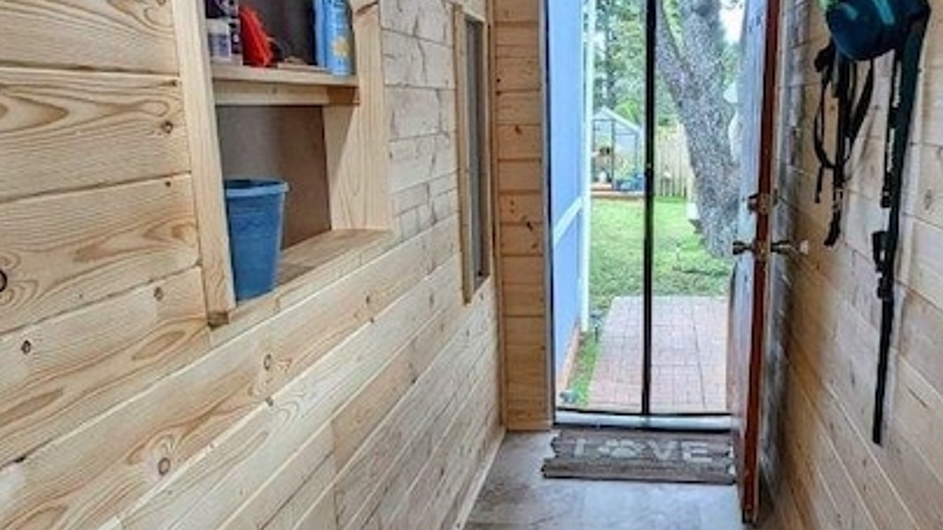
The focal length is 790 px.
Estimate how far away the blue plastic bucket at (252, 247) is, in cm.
135.0
